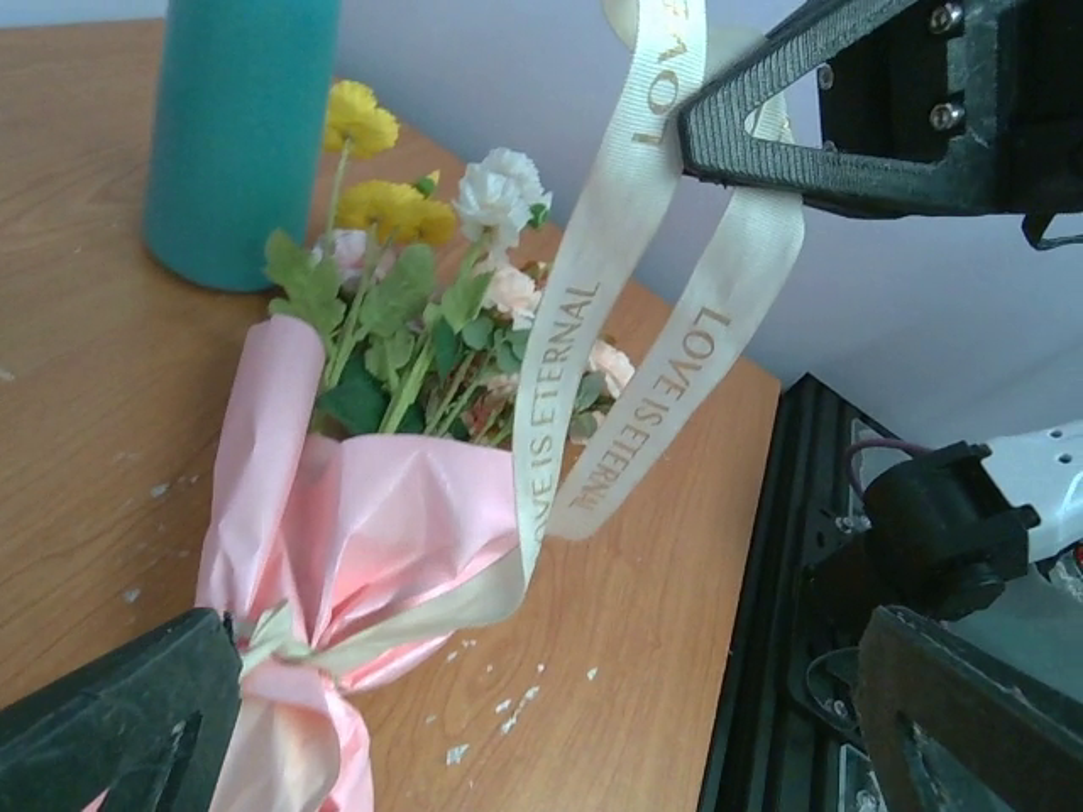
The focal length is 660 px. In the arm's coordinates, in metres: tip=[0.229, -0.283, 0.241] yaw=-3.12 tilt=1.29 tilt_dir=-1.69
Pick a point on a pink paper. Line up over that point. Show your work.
Pink paper: pixel (359, 528)
Where the gripper would land: below the image
Error right in the image ≈ -0.013 m
Error up in the image ≈ 0.116 m
Image right, in the arm's axes = (cos(yaw), sin(yaw)) = (cos(-3.12), sin(-3.12)) = (-1.000, -0.022)
Image up, in the arm's axes = (-sin(yaw), cos(yaw)) = (0.022, -1.000)
Move = error right × image right + error up × image up = -0.013 × (-1.000, -0.022) + 0.116 × (0.022, -1.000) = (0.016, -0.116) m
Target = tip + move = (0.229, -0.283) + (0.016, -0.116) = (0.245, -0.399) m
Distance to move = √(0.016² + (-0.116)²) = 0.117 m
Already lined up (within 0.02 m)? 0.117 ≥ 0.02, so no
